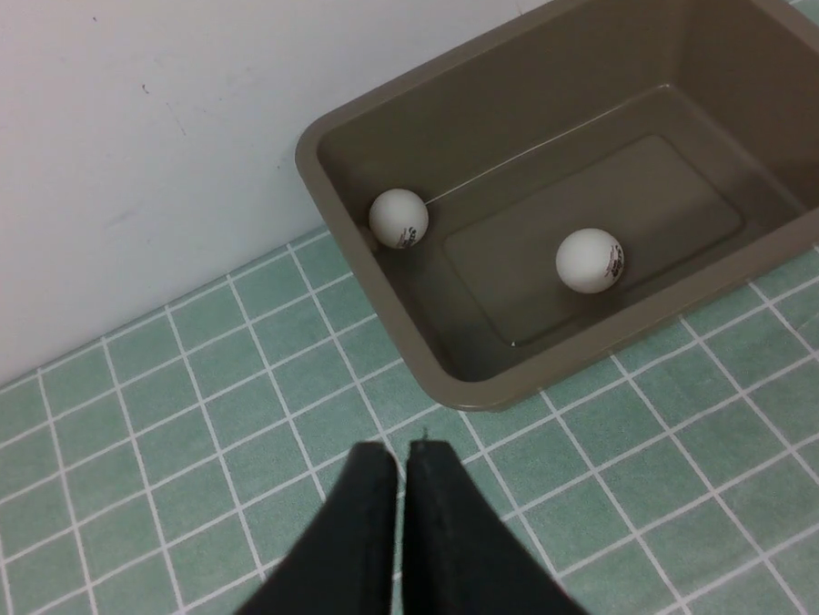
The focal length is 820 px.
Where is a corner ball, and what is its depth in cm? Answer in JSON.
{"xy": [399, 220], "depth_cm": 53.5}
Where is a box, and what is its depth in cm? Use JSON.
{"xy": [487, 386], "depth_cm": 40.1}
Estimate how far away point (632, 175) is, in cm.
56.2
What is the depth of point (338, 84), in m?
0.509
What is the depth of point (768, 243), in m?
0.417
